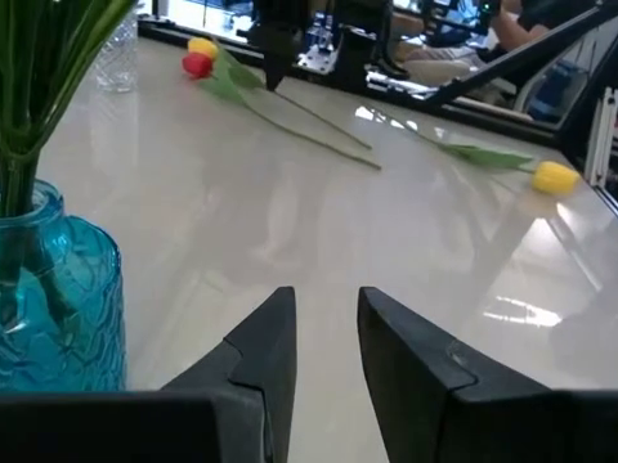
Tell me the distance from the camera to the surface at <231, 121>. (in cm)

49.9

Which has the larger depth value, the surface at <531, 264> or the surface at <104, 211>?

surface at <531, 264>

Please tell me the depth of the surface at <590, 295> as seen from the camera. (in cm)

37.3

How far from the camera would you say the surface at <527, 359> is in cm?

29.7

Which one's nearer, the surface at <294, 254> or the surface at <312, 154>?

surface at <294, 254>

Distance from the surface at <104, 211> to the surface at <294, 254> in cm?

15.0

